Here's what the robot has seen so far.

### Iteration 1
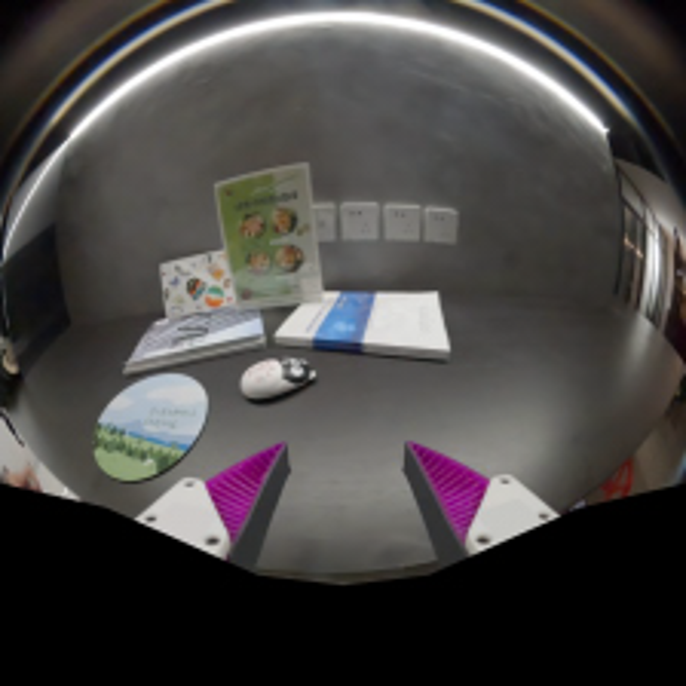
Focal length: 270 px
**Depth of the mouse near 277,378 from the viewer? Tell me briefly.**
It's 348 mm away.


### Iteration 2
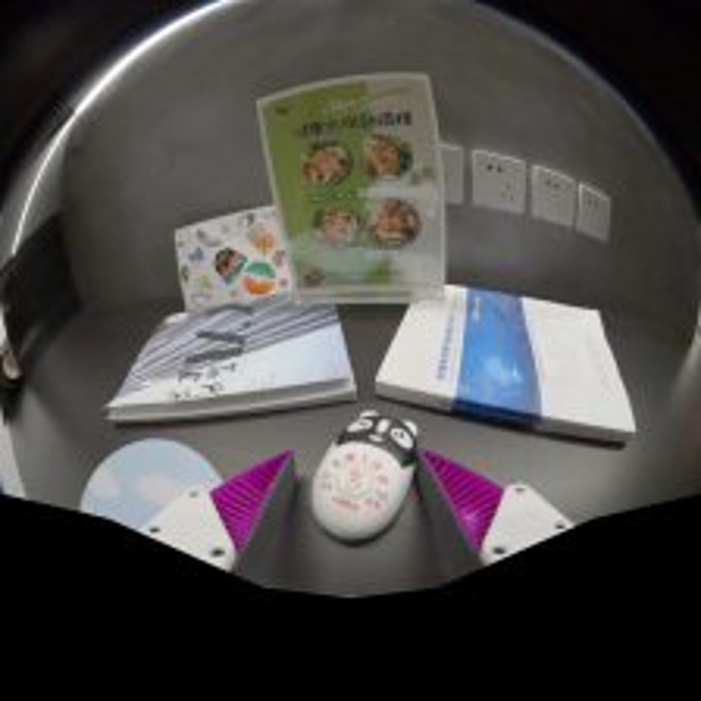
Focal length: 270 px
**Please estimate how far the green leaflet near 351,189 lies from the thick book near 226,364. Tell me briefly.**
Somewhere around 251 mm.

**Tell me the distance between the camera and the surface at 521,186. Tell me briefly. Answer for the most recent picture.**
Approximately 290 mm.

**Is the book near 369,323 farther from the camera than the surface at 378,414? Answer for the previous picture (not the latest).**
Yep.

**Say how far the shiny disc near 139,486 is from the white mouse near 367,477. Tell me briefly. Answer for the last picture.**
About 220 mm.

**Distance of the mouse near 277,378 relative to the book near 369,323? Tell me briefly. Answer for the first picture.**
roughly 213 mm

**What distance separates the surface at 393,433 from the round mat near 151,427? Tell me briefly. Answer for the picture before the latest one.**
320 mm

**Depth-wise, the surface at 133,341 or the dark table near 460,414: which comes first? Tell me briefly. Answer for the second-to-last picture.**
It looks like the dark table near 460,414 is nearer.

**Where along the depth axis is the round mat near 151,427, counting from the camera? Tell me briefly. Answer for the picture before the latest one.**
Depth: 281 mm.

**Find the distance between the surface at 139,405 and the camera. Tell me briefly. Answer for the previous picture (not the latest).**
Roughly 317 mm from the viewpoint.

